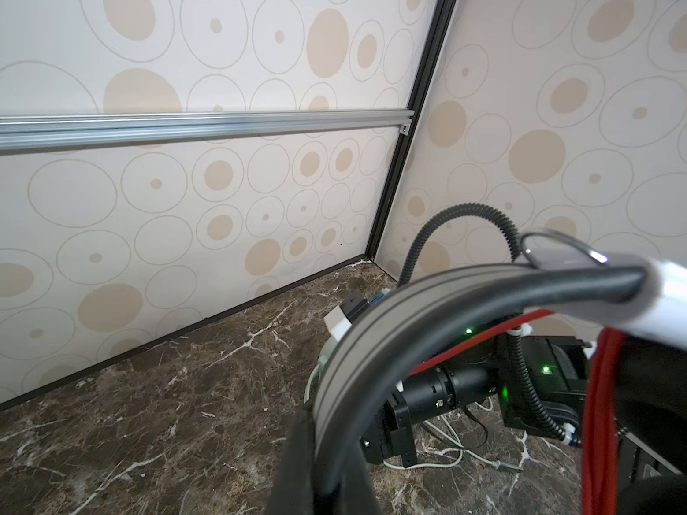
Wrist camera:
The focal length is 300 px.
<question>Estimate how far the surface at x=508, y=464 lies from the surface at x=455, y=244 in the physical scene.</question>
<answer>19.0 inches</answer>
<question>Please report how much more distance separates the camera from the surface at x=455, y=244 than from the surface at x=362, y=499.</question>
<answer>31.4 inches</answer>
<question>Can you tell how far the surface at x=487, y=184 is from the camera?</question>
<answer>29.9 inches</answer>
<question>What's the depth of the surface at x=248, y=342 in this frame?</question>
<answer>25.9 inches</answer>
<question>depth from camera for the surface at x=508, y=464</question>
<answer>23.1 inches</answer>
